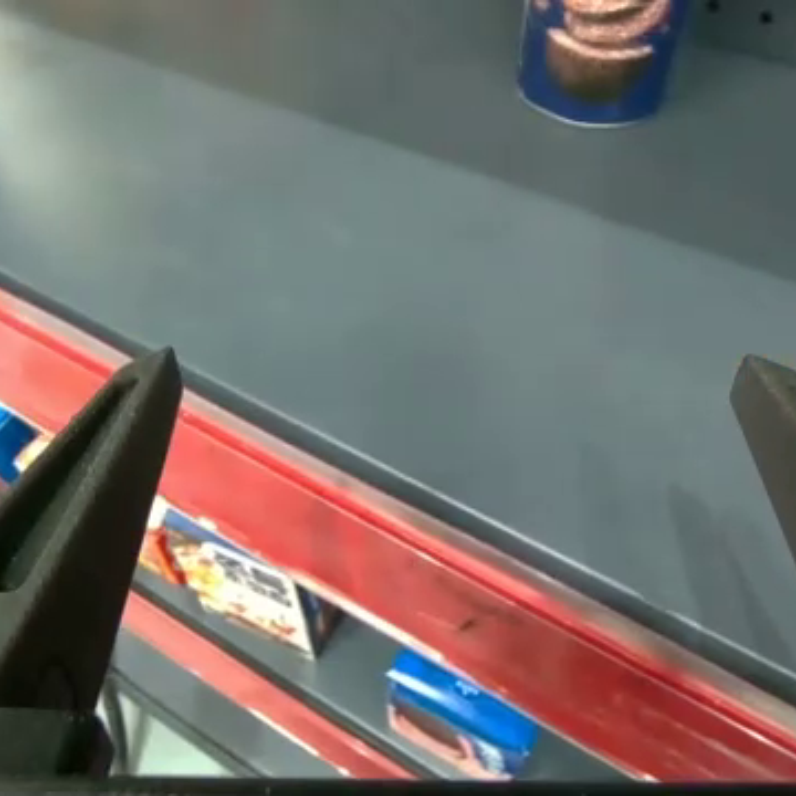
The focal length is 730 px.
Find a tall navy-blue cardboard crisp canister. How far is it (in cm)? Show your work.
Pixel: (598, 43)
Endpoints: (520, 63), (671, 63)
Apparent size = 671 - 520 = 151 px
True size: about 6.2 cm
Distance from the camera = focal length * true size / apparent size = 730 * 6.2 / 151 = 30.0 cm
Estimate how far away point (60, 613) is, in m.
0.079
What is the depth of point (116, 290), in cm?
24.8
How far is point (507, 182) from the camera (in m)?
0.285
